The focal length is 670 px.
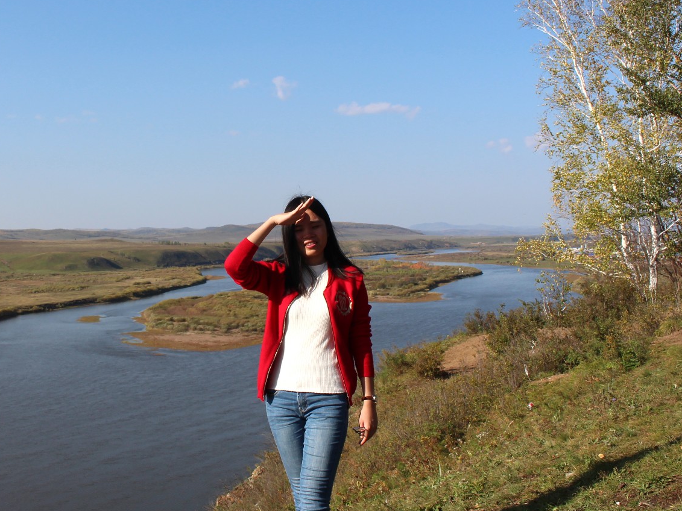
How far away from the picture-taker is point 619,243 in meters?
17.3

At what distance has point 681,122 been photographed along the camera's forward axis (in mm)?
15236

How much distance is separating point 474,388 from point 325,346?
28.7 feet

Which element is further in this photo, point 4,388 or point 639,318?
point 4,388

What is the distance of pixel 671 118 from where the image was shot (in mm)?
16568

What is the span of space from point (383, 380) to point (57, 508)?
30.2 feet

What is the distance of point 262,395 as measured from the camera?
13.2 feet

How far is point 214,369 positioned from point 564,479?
2983cm

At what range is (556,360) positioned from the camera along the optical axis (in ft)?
42.6

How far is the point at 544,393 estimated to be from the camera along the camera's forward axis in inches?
424

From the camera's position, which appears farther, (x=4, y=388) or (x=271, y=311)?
(x=4, y=388)

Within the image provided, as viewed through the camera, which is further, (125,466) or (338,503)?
(125,466)

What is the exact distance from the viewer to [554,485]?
642cm

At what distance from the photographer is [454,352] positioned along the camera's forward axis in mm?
20968

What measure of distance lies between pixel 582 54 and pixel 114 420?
65.9 feet

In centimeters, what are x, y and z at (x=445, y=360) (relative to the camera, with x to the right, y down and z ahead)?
(289, 297, 1998)

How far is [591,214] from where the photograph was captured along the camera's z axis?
1609 cm

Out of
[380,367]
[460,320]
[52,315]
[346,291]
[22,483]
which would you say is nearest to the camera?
[346,291]

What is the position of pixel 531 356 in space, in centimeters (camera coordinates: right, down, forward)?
(350, 186, 1331)

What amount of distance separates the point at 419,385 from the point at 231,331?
32550 millimetres

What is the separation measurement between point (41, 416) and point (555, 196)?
67.8 ft

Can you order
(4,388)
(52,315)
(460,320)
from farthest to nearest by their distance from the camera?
(52,315) → (460,320) → (4,388)

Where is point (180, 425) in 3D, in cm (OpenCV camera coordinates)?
(-583, 611, 2393)
